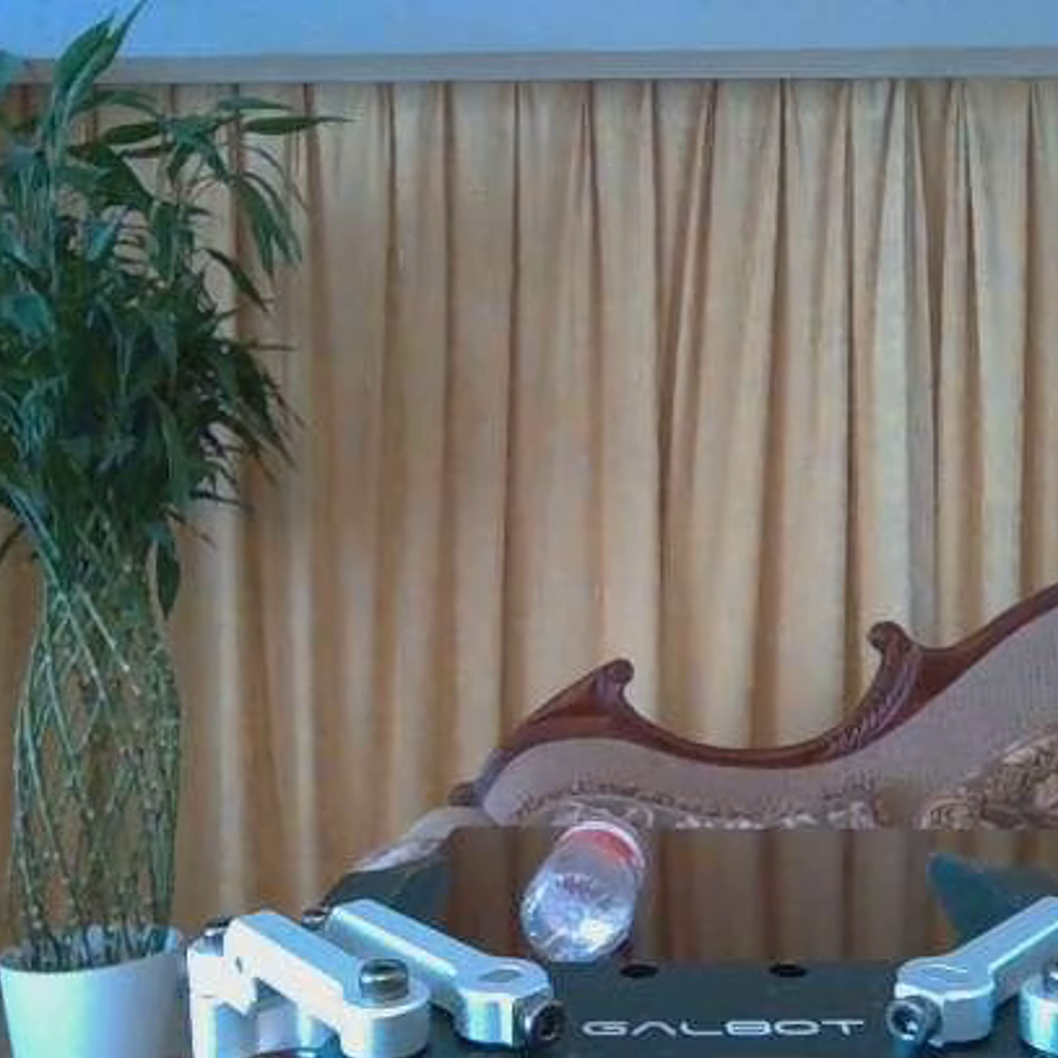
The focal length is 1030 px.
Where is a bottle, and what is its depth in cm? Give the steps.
Position in the image: (578, 892)
Opposite edges: (539, 869), (632, 915)
Size in pixels = √((632 - 539)² + (915 - 869)²) = 104 px
Actual size ≈ 6.1 cm
Distance from the camera = focal length × actual size / size in pixels = 1030 × 6.1 / 104 = 60.4 cm
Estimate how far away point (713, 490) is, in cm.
264.8
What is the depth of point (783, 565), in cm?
264.2
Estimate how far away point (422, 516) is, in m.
2.64
